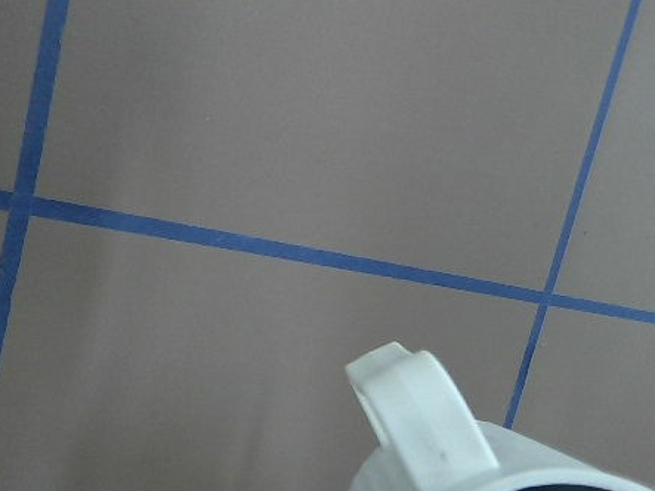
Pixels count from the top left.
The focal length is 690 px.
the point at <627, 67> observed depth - 544 mm
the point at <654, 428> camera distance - 670 mm
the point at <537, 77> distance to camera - 497 mm
